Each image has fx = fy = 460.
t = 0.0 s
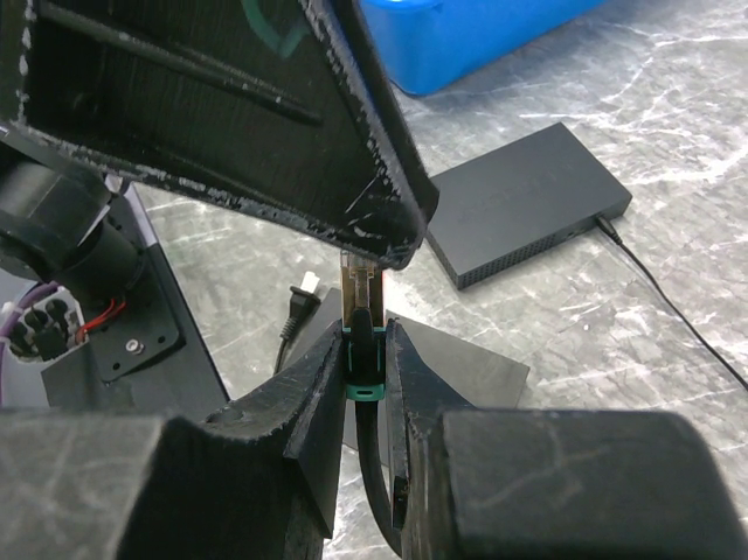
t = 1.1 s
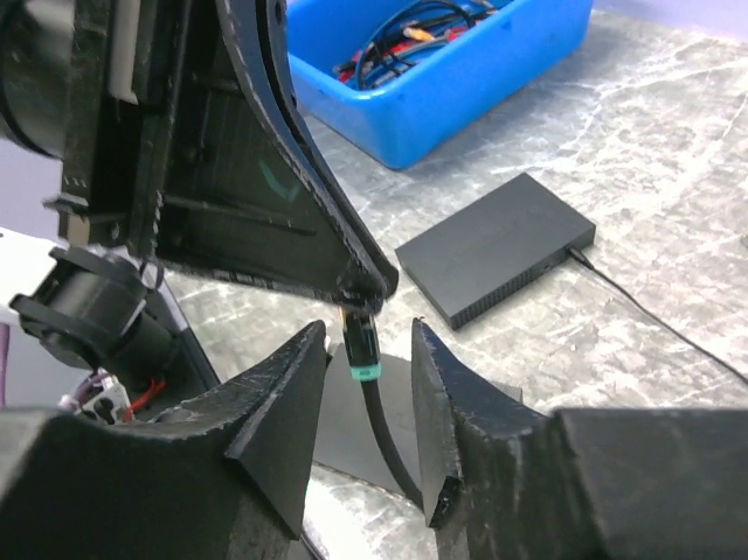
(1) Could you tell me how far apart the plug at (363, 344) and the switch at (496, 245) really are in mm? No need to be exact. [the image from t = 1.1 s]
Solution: About 275 millimetres, straight-line.
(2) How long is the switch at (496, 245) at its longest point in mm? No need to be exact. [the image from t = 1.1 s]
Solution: About 159 millimetres, I think.
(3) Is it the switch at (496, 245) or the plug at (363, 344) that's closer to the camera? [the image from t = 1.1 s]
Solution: The plug, by the look of it.
